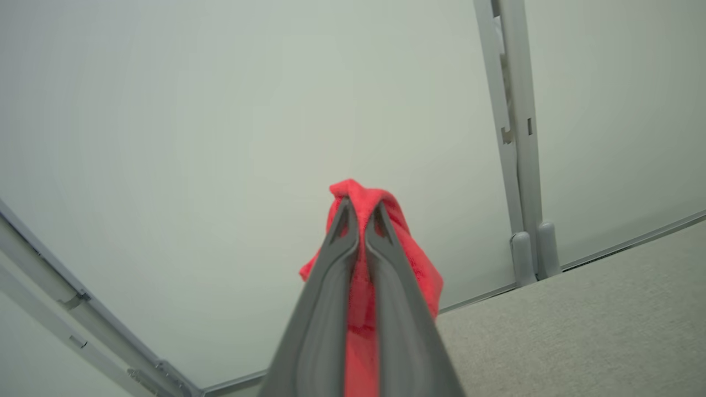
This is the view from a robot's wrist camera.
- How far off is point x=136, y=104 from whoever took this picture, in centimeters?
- 45.8 cm
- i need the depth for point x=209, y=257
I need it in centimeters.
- 58.7 cm
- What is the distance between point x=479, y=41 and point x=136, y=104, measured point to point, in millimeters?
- 607 mm
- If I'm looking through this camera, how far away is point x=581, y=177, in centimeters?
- 57.5 cm
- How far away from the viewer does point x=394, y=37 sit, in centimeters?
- 44.5 cm
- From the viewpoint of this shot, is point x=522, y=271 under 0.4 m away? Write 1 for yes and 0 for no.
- 0
